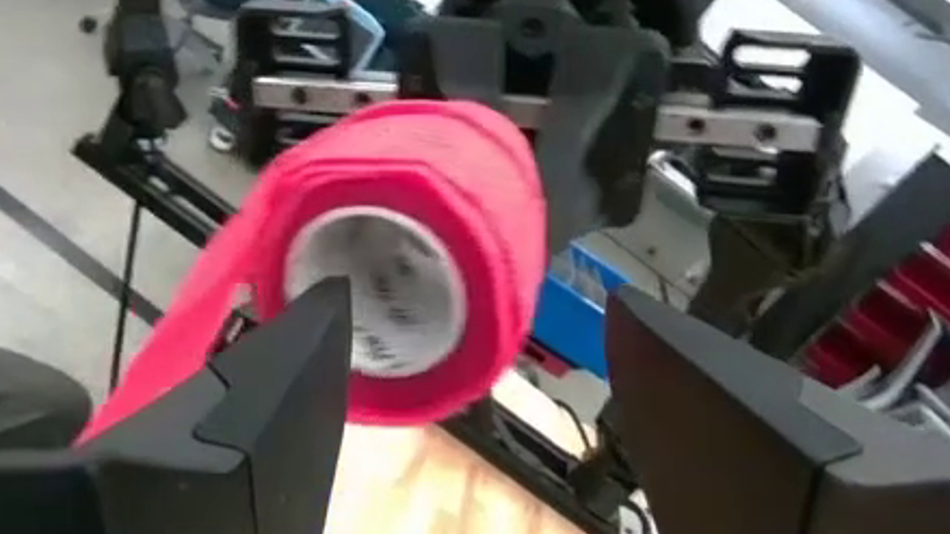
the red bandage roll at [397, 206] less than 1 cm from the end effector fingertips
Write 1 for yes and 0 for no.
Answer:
0
